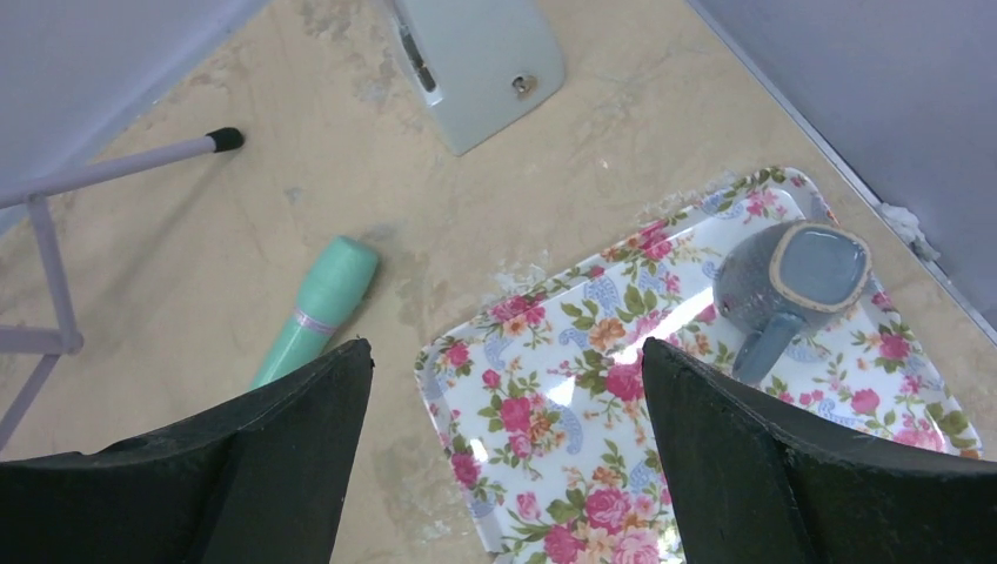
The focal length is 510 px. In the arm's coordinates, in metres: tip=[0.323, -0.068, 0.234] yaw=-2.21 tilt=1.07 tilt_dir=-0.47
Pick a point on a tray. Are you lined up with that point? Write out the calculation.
Tray: at (530, 387)
Spot straight below the gripper: (593, 396)
Gap right in the image ≈ -0.043 m
Gap up in the image ≈ 0.006 m
Image right, in the arm's axes = (cos(yaw), sin(yaw)) = (cos(-2.21), sin(-2.21)) = (-0.597, -0.803)
Image up, in the arm's axes = (-sin(yaw), cos(yaw)) = (0.803, -0.597)
Move = gap right × image right + gap up × image up = -0.043 × (-0.597, -0.803) + 0.006 × (0.803, -0.597) = (0.030, 0.031) m
New position = tip + move = (0.323, -0.068) + (0.030, 0.031) = (0.353, -0.037) m
Distance to move = √(0.030² + 0.031²) = 0.043 m
Lined up (within 0.02 m)? 0.043 ≥ 0.02, so no
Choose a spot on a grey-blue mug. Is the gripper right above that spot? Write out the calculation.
Grey-blue mug: at (794, 273)
Spot straight below the gripper: (593, 396)
Gap right in the image ≈ 0.111 m
Gap up in the image ≈ 0.055 m
Image right, in the arm's axes = (cos(yaw), sin(yaw)) = (cos(-2.21), sin(-2.21)) = (-0.597, -0.803)
Image up, in the arm's axes = (-sin(yaw), cos(yaw)) = (0.803, -0.597)
Move = gap right × image right + gap up × image up = 0.111 × (-0.597, -0.803) + 0.055 × (0.803, -0.597) = (-0.022, -0.122) m
New position = tip + move = (0.323, -0.068) + (-0.022, -0.122) = (0.301, -0.190) m
Distance to move = √((-0.022)² + (-0.122)²) = 0.124 m
Lined up (within 0.02 m)? 0.124 ≥ 0.02, so no
